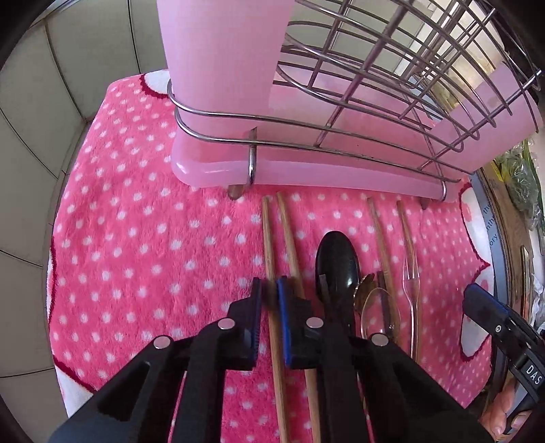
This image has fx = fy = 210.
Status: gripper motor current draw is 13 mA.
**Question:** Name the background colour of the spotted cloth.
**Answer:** Pink

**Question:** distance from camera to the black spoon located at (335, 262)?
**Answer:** about 12.8 cm

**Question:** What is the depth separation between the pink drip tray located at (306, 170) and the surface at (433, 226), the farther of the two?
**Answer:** about 5.0 cm

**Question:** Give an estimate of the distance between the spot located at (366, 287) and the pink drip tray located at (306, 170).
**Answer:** about 8.6 cm

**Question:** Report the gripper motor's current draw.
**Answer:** The gripper motor is drawing 13 mA.

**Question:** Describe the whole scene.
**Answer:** A black gripper reaches over a spotted cloth where thin sticks, spoons and a fork are laid out. A pink rack with metal wire sides stands at the top of the view. Part of another black device shows at the right edge.

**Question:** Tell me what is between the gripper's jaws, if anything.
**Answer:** A thin wooden stick

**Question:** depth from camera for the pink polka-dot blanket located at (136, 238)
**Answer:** about 11.9 cm

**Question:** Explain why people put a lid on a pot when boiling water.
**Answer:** A lid traps heat and steam, so the water boils faster and uses less energy.

